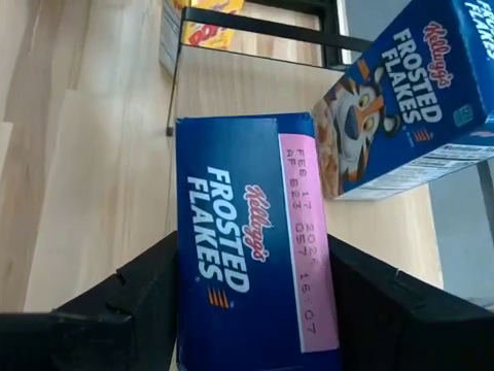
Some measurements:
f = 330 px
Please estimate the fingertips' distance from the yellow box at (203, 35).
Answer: About 11.4 inches from the yellow box at (203, 35).
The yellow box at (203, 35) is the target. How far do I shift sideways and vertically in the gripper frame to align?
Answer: It's 1.1 inches left and 3.2 inches up.
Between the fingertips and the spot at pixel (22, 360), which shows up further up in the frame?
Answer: The fingertips are further up in the frame.
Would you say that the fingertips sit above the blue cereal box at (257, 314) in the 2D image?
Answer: Yes.
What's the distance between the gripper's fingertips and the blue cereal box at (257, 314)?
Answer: About 1.3 inches.
